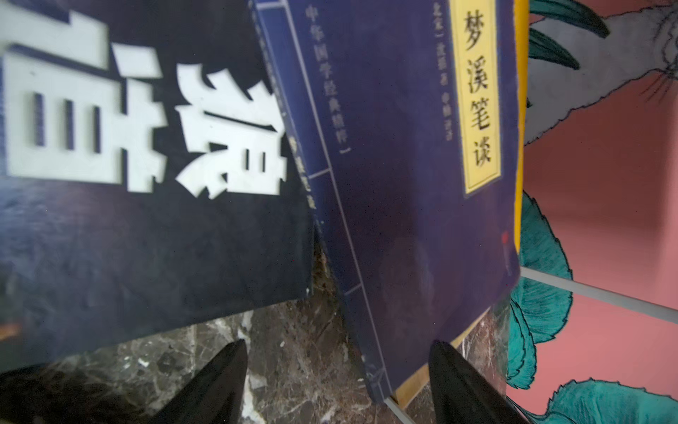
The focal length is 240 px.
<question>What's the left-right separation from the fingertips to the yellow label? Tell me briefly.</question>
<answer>6.8 centimetres to the right, roughly.</answer>
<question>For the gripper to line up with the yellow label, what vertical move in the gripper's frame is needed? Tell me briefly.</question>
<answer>Go 11.6 centimetres up.</answer>
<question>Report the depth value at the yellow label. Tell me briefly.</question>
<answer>Approximately 11.4 centimetres.</answer>
